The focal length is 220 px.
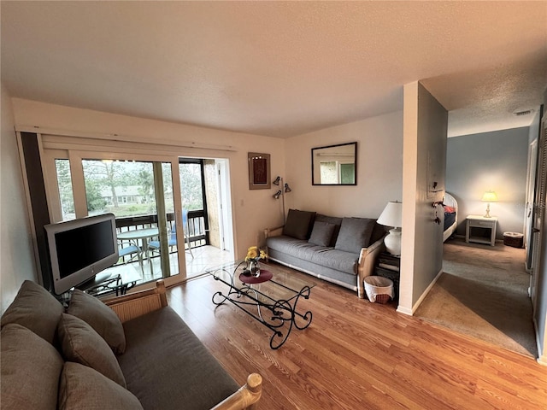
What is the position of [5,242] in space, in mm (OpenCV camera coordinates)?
(-1819, 252, 1521)

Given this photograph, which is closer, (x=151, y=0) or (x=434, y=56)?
(x=151, y=0)

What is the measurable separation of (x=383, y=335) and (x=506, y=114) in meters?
3.75

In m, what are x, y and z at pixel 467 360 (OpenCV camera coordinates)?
(1.54, 1.24, 1.78)

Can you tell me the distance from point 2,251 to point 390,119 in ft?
13.4

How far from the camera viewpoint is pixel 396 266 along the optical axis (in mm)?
2771

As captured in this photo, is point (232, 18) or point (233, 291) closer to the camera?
point (232, 18)

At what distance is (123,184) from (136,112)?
937 millimetres

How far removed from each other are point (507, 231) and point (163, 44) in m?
6.59

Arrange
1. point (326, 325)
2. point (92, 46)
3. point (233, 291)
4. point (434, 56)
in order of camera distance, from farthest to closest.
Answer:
point (233, 291) → point (326, 325) → point (434, 56) → point (92, 46)

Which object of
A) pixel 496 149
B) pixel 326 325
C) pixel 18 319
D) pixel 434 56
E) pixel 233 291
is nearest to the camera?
pixel 18 319

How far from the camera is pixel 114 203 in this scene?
113 inches

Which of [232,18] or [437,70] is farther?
[437,70]

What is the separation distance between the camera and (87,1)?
3.54ft

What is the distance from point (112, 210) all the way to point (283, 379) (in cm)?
273

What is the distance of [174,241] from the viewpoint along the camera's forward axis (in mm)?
3414

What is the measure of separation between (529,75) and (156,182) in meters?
4.24

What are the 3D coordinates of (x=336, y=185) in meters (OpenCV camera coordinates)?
(1.10, -0.34, 3.93)

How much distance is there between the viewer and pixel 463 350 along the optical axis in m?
1.89

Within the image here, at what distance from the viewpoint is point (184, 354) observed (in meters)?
1.37

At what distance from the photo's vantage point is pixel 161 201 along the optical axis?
325cm

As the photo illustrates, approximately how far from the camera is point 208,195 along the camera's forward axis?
549cm

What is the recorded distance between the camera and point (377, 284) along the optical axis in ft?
8.90
